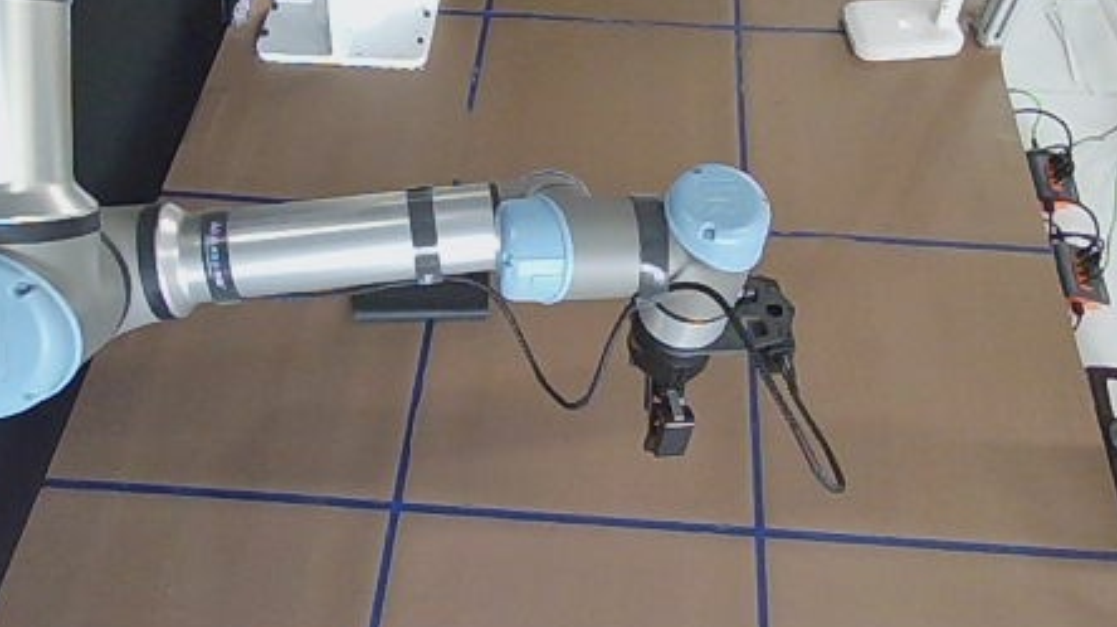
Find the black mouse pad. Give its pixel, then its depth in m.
(416, 300), 1.151 m
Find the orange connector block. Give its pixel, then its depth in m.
(1075, 245), 1.298 m
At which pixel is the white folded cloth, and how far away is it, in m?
(1095, 44), 1.584 m
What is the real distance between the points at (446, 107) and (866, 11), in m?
0.671
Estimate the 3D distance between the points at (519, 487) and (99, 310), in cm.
52.7
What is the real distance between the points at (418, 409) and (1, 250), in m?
0.583
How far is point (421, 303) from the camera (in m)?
1.151
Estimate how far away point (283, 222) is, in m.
0.745
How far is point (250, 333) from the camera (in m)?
1.150
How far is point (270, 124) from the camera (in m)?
1.346
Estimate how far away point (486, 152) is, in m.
1.318
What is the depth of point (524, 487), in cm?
103.2
